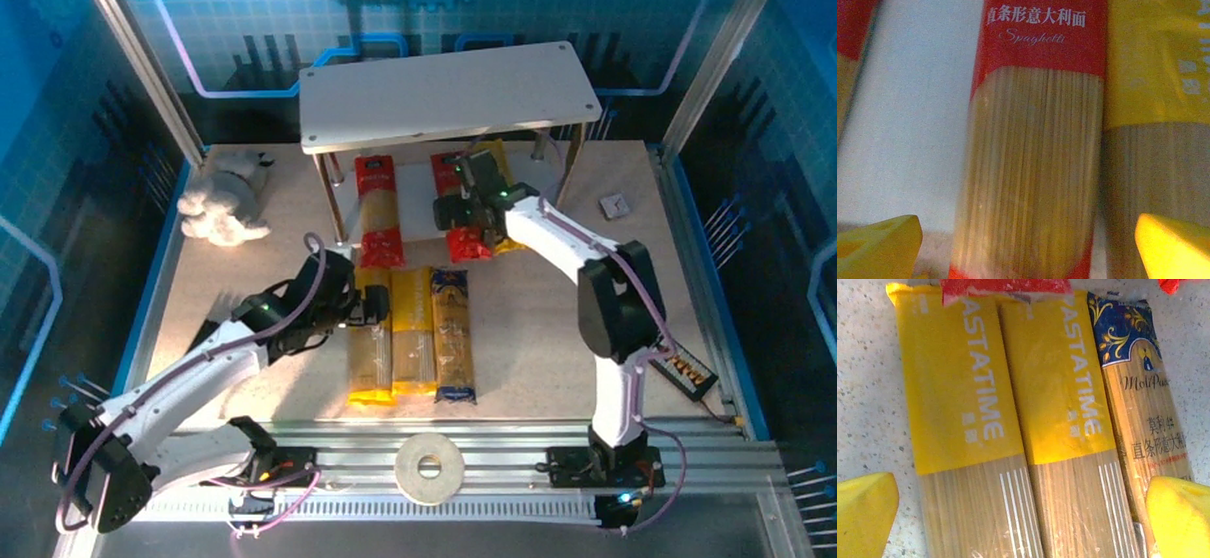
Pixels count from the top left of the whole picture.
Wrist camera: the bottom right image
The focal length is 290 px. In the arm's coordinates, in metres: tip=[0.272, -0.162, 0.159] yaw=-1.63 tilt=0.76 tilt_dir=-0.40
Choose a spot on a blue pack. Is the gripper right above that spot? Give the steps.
Blue pack: at (1143, 400)
Spot straight below the gripper: (970, 470)
Gap right in the picture ≈ 0.147 m
Gap up in the picture ≈ 0.057 m
Picture right, in the arm's axes = (cos(yaw), sin(yaw)) = (cos(-1.63), sin(-1.63)) = (-0.059, -0.998)
Picture up, in the arm's axes = (-sin(yaw), cos(yaw)) = (0.998, -0.059)
Move = gap right * picture right + gap up * picture up = 0.147 * (-0.059, -0.998) + 0.057 * (0.998, -0.059) = (0.048, -0.150) m
Target = tip + move = (0.272, -0.162) + (0.048, -0.150) = (0.320, -0.312) m
Distance to move = sqrt(0.048^2 + (-0.150)^2) = 0.157 m
Lined up (within 0.02 m)? 0.157 >= 0.02, so no
